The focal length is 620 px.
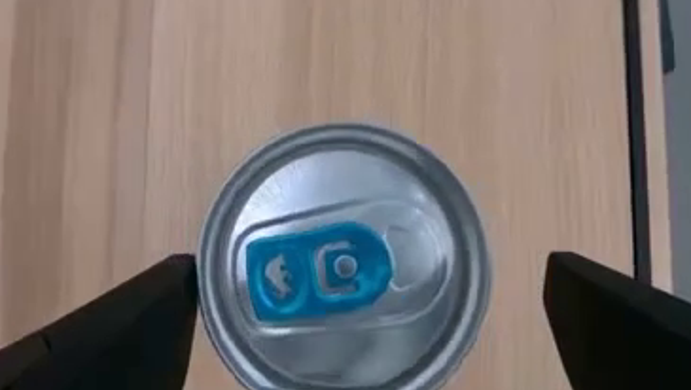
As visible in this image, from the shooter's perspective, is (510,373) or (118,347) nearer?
(118,347)

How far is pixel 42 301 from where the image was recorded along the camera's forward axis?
0.28m

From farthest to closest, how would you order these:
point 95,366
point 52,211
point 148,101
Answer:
point 52,211, point 148,101, point 95,366

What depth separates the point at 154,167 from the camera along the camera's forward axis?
0.24 metres

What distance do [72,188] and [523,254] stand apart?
20.5 cm

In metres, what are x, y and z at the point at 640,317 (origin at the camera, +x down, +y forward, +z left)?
(0.016, 0.081, -0.038)

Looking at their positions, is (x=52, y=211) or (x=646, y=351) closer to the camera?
(x=646, y=351)

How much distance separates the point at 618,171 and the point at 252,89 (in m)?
0.16

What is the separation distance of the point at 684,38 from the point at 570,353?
4.299 feet

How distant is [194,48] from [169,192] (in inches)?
2.33

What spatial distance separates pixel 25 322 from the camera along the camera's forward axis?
0.911 ft

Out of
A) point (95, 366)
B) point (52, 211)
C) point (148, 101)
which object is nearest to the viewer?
point (95, 366)

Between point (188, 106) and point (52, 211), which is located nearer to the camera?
point (188, 106)

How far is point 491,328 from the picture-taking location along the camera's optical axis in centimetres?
25.4

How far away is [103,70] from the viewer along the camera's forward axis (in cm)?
28.5

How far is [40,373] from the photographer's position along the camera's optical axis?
63 millimetres

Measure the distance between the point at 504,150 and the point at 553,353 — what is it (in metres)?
0.09

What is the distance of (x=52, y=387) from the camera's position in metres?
0.06

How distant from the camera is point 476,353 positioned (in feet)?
0.83

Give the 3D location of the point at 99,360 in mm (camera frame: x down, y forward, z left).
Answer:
(19, 69, 28)

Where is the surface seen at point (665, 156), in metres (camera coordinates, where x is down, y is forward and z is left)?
(-0.019, 0.294, -0.151)

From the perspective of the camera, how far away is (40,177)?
0.28 m

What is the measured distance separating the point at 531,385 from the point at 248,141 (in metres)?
0.15
